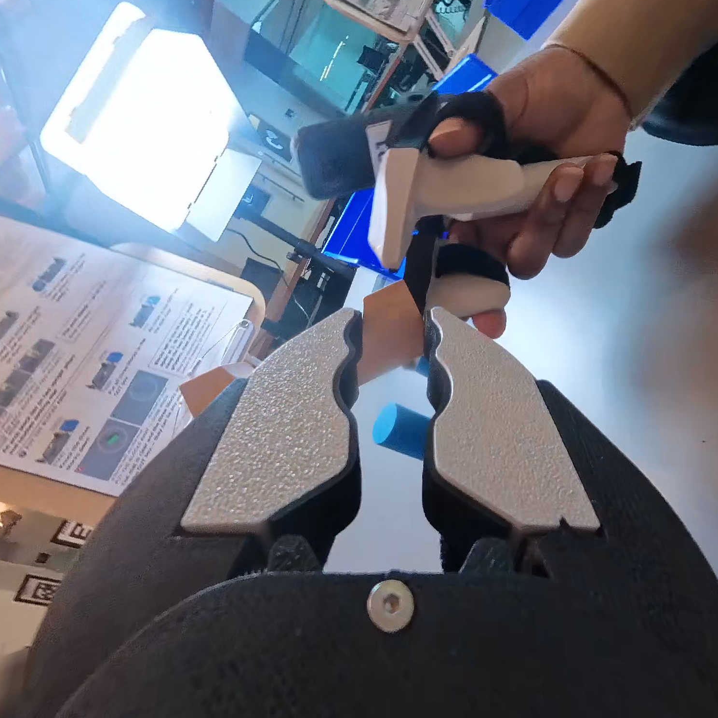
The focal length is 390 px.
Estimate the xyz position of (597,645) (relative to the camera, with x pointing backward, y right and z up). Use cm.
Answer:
(-4.6, 2.9, -3.4)

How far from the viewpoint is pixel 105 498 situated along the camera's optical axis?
0.46 m

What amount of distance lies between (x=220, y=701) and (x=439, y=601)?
0.087 ft

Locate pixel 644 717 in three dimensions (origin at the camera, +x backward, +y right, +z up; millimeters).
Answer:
(-40, 31, -38)

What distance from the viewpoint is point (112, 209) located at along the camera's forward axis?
10.679 feet

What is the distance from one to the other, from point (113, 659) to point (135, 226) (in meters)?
0.71

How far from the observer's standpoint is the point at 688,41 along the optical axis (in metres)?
0.17

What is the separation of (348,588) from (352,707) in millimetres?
12

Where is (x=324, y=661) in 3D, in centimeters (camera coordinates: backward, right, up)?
(-4.7, -0.3, -3.5)

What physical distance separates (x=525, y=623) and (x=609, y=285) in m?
0.23

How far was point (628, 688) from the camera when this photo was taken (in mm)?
42

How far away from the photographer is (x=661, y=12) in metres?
0.16

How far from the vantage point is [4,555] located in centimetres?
424.7

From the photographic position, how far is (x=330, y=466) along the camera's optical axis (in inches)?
2.94

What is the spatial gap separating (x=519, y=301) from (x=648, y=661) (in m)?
0.27

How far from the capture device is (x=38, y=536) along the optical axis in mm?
4370

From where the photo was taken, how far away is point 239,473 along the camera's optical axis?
2.95 inches
